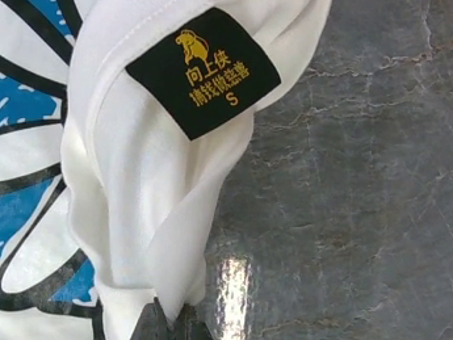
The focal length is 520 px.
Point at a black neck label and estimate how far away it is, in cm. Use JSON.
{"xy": [208, 72], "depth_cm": 14.7}
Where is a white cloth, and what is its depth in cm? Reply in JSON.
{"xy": [145, 184], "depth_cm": 14.5}
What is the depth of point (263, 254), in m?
0.26
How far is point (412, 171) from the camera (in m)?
0.26
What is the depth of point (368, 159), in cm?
25.6
